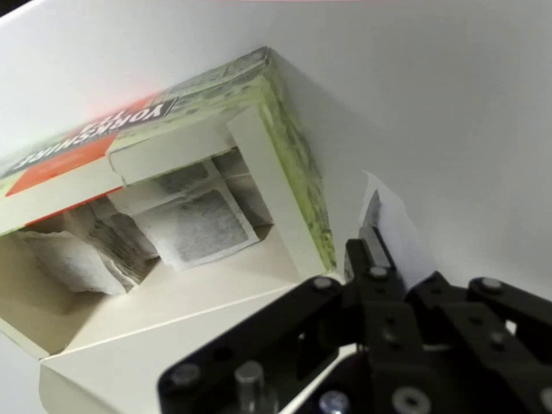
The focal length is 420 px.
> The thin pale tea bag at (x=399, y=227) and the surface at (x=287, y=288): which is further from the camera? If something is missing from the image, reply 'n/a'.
My answer is the surface at (x=287, y=288).
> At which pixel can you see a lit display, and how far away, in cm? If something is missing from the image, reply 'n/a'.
n/a
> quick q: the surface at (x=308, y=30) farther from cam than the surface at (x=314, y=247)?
yep
